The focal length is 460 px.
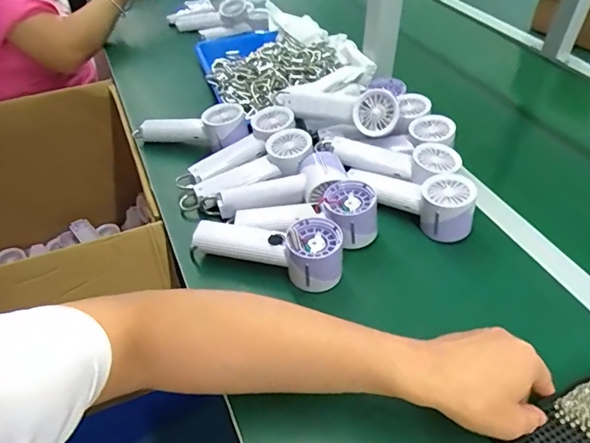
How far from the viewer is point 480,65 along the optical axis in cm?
106.9

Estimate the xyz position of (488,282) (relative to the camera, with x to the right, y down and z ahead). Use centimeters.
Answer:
(23.8, 7.5, 56.0)

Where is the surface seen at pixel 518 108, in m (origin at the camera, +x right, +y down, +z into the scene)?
(0.547, -0.277, 1.117)

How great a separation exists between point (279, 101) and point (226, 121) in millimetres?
90

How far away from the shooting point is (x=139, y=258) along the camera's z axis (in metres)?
0.636

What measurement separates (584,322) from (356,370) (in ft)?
0.968

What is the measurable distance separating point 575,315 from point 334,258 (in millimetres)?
273

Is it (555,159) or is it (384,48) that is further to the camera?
(555,159)

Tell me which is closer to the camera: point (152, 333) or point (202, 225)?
point (152, 333)

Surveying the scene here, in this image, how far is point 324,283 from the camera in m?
0.519

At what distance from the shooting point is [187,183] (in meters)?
0.644

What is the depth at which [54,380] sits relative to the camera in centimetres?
29.6

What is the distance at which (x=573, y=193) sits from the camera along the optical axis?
3.475ft

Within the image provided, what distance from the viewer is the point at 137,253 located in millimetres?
630

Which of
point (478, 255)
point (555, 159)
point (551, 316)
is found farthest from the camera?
point (555, 159)

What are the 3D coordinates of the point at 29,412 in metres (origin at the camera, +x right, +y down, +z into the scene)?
(-0.165, 0.119, 0.283)

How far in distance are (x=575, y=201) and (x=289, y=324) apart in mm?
972

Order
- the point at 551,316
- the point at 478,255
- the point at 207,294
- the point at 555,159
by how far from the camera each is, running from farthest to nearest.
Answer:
the point at 555,159 → the point at 478,255 → the point at 551,316 → the point at 207,294

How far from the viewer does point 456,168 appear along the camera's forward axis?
23.30 inches

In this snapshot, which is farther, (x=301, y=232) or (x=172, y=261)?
(x=172, y=261)

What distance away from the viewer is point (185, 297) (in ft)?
1.298

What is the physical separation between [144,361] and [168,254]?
0.283 m

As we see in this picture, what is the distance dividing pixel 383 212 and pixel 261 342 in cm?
27.8
